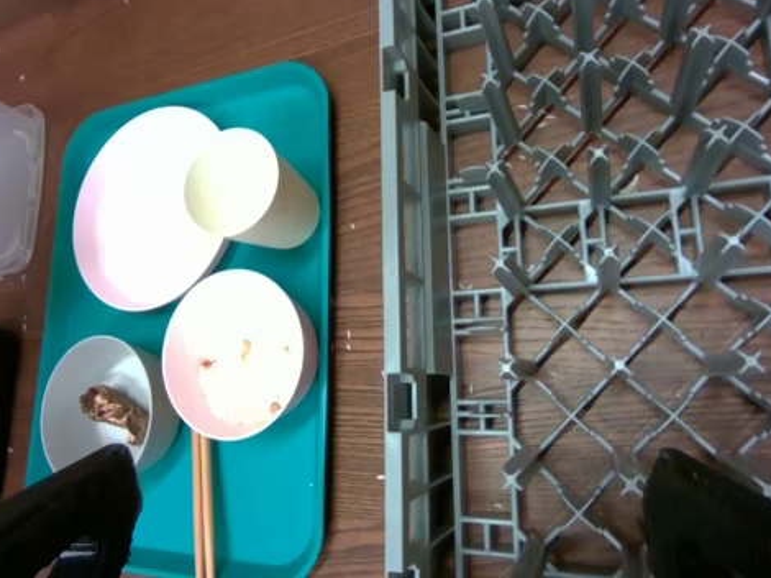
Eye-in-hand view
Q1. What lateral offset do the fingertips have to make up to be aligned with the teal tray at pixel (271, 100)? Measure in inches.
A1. I'd say 4.2 inches to the left.

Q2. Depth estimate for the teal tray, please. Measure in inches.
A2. 18.2 inches, roughly.

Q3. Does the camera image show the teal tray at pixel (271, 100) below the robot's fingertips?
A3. No.

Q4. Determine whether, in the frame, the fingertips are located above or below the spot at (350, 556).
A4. In the frame, the fingertips are above the spot at (350, 556).

